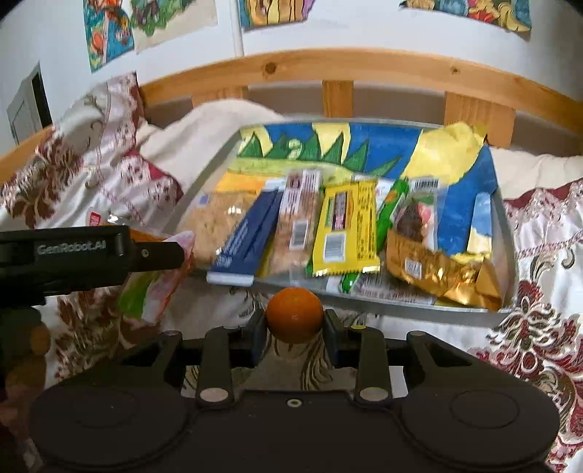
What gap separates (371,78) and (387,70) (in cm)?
2.7

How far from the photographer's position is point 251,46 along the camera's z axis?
394 mm

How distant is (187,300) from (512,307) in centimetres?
27.3

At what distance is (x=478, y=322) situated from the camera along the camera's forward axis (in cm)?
16.6

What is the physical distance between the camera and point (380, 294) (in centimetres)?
19.9

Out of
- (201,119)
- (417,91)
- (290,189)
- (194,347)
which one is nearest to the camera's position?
(194,347)

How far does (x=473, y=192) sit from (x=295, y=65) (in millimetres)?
307

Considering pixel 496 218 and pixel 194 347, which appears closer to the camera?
pixel 194 347

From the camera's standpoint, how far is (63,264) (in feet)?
0.28

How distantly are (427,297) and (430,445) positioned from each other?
0.527 feet

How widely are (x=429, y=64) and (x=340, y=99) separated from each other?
147 mm

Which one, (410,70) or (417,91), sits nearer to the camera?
(410,70)

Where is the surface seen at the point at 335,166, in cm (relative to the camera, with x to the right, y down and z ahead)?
(5.0, -10.6, 32.5)

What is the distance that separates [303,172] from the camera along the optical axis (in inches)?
11.25

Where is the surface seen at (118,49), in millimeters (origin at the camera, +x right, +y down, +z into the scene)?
(-455, -523, 443)

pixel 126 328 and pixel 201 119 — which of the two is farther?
pixel 201 119

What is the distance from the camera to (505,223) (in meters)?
0.19

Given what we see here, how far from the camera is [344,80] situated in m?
0.34

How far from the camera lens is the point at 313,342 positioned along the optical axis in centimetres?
19.9

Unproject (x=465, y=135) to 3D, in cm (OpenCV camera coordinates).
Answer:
(20.8, -14.2, 26.4)

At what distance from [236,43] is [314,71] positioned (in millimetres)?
194

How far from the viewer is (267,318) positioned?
130 millimetres

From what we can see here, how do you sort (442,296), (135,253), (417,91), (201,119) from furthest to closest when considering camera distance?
(201,119) > (417,91) > (442,296) > (135,253)
